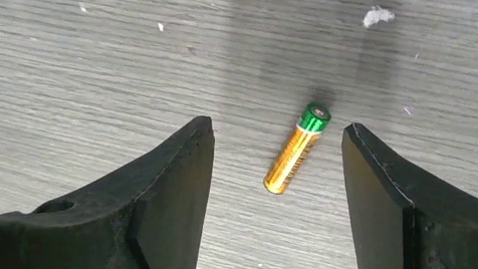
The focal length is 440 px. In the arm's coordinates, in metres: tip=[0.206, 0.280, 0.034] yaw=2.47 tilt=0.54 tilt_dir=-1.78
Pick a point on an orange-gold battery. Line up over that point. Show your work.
Orange-gold battery: pixel (313, 120)
Going straight down, the gripper lands at: (293, 102)
Gap right in the image ≈ 0.009 m
Gap up in the image ≈ -0.005 m
Image right, in the arm's axes = (cos(yaw), sin(yaw)) = (cos(2.47), sin(2.47)) = (-0.783, 0.622)
Image up, in the arm's axes = (-sin(yaw), cos(yaw)) = (-0.622, -0.783)
Move = gap right × image right + gap up × image up = 0.009 × (-0.783, 0.622) + (-0.005) × (-0.622, -0.783) = (-0.004, 0.010) m
New position = tip + move = (0.206, 0.280) + (-0.004, 0.010) = (0.202, 0.290) m
Distance to move = √((-0.004)² + 0.010²) = 0.011 m
Lined up before the move (within 0.02 m)? 0.011 < 0.02, so yes
